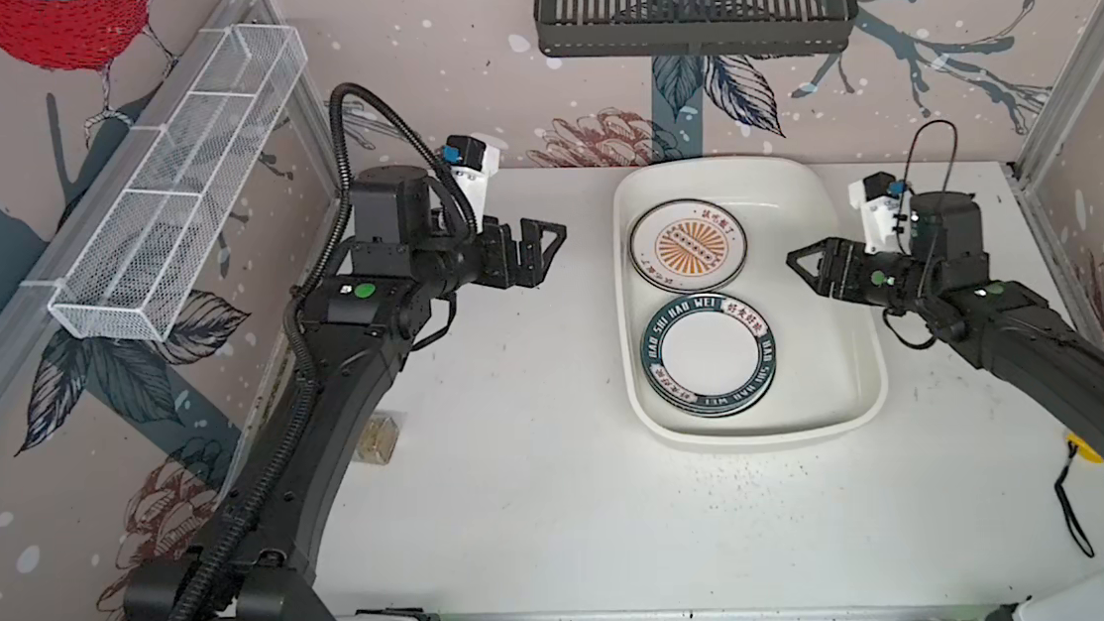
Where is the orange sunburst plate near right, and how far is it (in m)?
(678, 244), 1.117 m
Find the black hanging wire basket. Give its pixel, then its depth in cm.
(644, 15), 107.3 cm
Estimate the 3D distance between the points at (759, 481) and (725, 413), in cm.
9.2
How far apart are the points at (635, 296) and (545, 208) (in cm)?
30.1
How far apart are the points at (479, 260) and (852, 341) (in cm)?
53.6
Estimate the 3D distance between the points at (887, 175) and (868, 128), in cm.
44.6
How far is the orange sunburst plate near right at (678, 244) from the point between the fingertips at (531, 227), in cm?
36.2
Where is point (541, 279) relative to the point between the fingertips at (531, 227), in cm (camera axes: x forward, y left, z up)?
-7.4, -2.2, -5.3
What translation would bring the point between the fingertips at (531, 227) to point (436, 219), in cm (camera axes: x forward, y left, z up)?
-6.9, 8.6, 0.7
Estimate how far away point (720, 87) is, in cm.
116.5
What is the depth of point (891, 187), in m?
0.80
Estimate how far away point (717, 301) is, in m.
1.02
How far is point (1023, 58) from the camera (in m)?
1.10
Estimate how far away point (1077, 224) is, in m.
1.13
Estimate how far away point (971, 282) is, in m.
0.69
